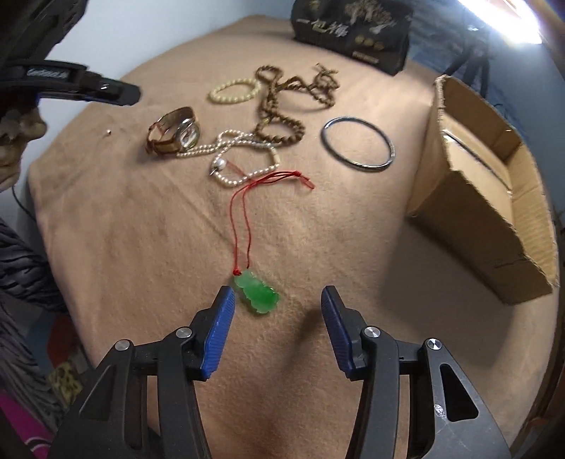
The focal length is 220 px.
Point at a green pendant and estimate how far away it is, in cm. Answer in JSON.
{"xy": [263, 298], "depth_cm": 12.8}
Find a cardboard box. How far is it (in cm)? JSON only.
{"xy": [459, 176], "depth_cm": 8.3}
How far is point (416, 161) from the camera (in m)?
0.17
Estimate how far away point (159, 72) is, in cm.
26.8
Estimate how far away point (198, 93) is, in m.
0.22
